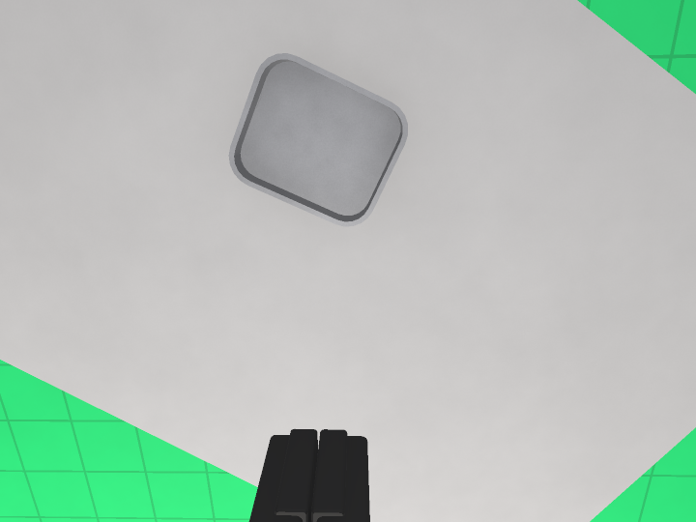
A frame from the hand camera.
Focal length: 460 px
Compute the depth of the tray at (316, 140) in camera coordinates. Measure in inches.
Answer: about 10.9 inches
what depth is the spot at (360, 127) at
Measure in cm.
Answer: about 27.2 centimeters
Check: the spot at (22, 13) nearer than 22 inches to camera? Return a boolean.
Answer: true
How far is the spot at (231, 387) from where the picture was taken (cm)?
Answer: about 34.1 centimeters
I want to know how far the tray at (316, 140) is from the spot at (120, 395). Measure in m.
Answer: about 0.244 meters
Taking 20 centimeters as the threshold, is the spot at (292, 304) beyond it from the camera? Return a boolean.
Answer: true
